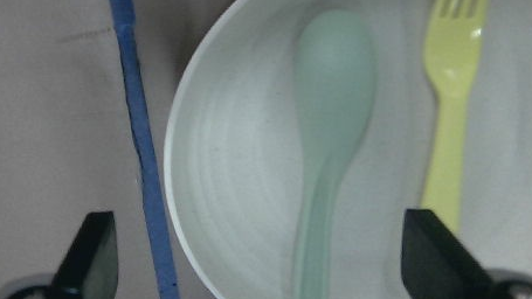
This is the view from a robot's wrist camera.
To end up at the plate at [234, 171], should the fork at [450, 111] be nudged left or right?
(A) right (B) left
(B)
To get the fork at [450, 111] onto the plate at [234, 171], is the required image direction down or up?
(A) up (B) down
(B)
